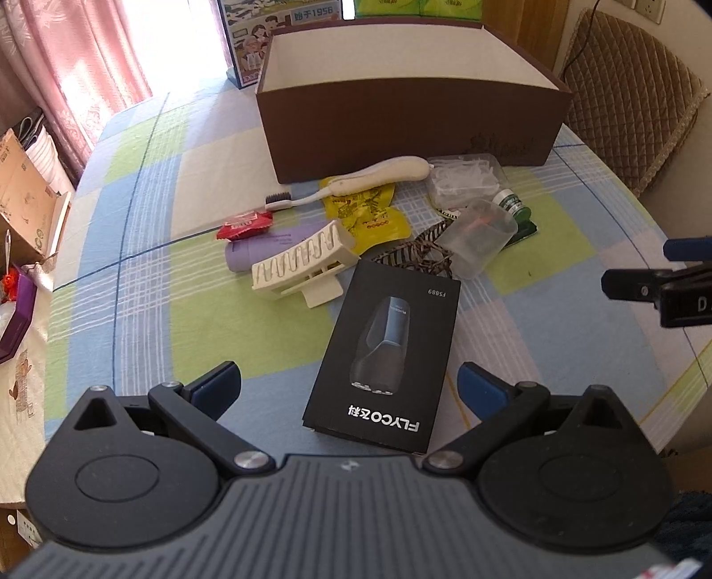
Which is nearer to the camera, would you say: the spot at pixel x=347, y=520 or the spot at pixel x=281, y=282?
A) the spot at pixel x=347, y=520
B) the spot at pixel x=281, y=282
Answer: A
what is distance of the spot at pixel x=88, y=366 to the camera
A) 253 mm
B) 391 mm
Answer: A
Is the brown box at x=414, y=129 less than 600 mm from the camera?
A) No
B) Yes
Answer: B
